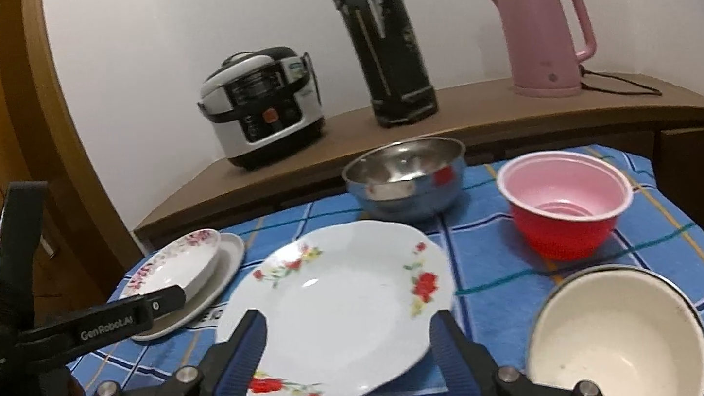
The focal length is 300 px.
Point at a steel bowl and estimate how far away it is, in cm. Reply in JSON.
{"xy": [385, 190], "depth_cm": 25.3}
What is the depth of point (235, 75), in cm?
41.5
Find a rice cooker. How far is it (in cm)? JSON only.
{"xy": [261, 100], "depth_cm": 44.5}
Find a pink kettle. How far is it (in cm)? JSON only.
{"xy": [544, 59], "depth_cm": 34.8}
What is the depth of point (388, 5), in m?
0.348
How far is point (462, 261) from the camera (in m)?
0.225
